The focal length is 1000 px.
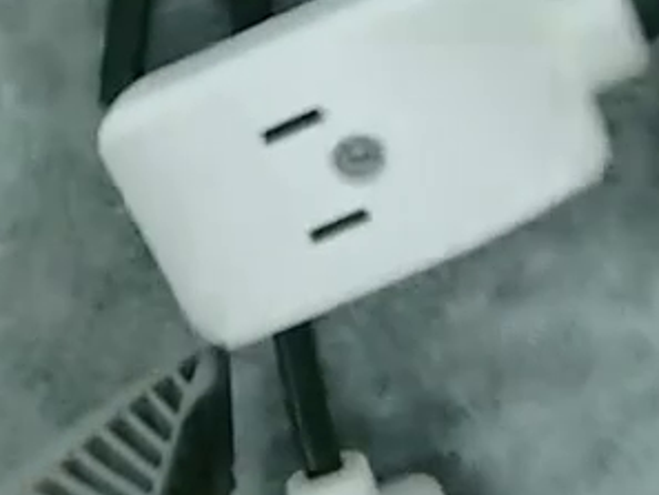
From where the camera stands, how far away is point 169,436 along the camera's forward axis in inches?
4.10

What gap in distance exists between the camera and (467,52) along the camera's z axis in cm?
10.0

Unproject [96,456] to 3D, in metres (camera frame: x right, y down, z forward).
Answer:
(-0.023, 0.020, 0.100)

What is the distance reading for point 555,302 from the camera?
0.137 m

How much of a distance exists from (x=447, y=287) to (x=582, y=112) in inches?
1.55

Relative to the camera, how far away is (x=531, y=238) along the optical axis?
13.4 cm

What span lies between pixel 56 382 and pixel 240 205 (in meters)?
0.048

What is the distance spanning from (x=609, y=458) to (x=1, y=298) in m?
0.088

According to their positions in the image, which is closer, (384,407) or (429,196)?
(429,196)

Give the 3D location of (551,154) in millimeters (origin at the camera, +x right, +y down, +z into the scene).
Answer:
(23, -10, 104)

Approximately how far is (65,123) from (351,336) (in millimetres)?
47

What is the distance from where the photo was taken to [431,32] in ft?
0.325

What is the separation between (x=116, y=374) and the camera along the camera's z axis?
137mm

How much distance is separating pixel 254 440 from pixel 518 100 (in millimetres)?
66

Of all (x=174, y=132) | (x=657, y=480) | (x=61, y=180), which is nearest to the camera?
(x=174, y=132)

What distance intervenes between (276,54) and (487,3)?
22 millimetres

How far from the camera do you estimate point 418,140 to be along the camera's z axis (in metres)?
0.102

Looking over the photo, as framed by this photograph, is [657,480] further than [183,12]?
Yes

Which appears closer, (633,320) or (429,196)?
(429,196)

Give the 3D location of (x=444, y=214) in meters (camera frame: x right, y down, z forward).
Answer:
(0.012, -0.004, 0.106)

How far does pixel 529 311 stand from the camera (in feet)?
0.452

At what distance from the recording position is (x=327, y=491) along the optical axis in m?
0.138

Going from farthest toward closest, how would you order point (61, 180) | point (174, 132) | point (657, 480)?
point (657, 480), point (61, 180), point (174, 132)
